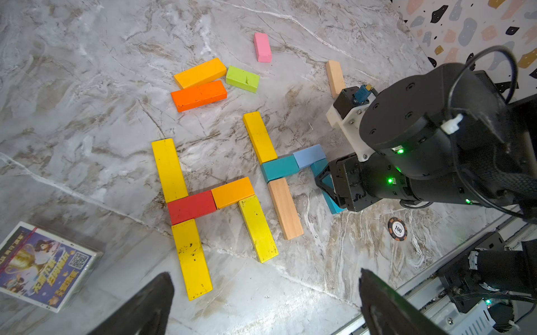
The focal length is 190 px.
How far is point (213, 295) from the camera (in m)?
0.250
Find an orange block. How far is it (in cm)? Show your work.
Position in the image: (194, 97)
Endpoints: (174, 102), (224, 87)
Apparent size = sqrt((224 - 174)**2 + (102 - 87)**2) = 52 px
Real size ~ 8.8 cm
Depth = focal length * real size / apparent size = 190 * 8.8 / 52 = 32.2 cm
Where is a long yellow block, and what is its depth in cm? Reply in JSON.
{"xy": [198, 284], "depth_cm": 23.8}
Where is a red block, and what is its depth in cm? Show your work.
Position in the image: (191, 207)
Endpoints: (188, 196), (194, 218)
Apparent size = sqrt((194 - 188)**2 + (218 - 196)**2) = 23 px
Real size ~ 3.0 cm
Depth = focal length * real size / apparent size = 190 * 3.0 / 23 = 24.8 cm
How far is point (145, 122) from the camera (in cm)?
29.8
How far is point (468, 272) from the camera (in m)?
0.348
